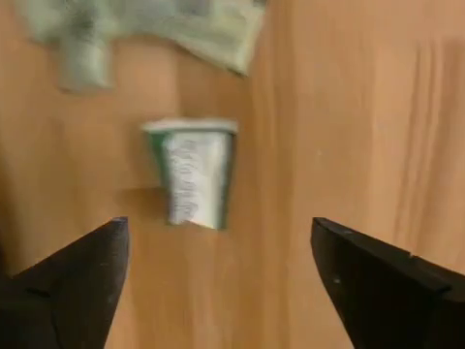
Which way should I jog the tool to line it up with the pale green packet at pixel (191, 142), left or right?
Left.
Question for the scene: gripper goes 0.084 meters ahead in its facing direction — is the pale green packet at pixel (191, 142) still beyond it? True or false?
False
